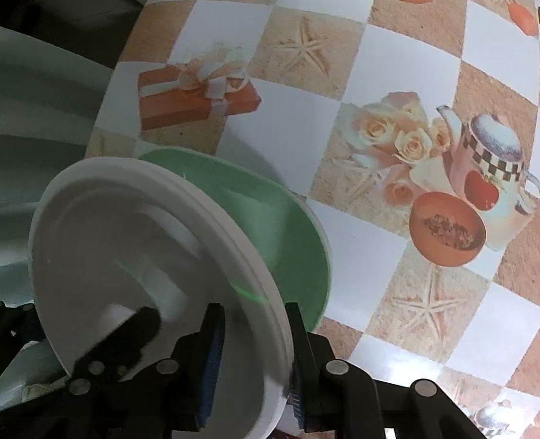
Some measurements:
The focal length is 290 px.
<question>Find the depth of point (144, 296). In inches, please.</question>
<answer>It's roughly 5.8 inches from the lens.</answer>
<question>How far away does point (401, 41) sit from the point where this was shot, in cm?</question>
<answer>Somewhere near 15.1 centimeters.</answer>
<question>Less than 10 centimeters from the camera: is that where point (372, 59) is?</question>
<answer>no</answer>
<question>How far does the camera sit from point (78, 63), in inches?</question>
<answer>Maybe 15.7 inches.</answer>
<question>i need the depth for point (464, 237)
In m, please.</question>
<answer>0.149 meters, roughly.</answer>
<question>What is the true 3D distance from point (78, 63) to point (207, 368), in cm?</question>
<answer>About 57.6 centimeters apart.</answer>
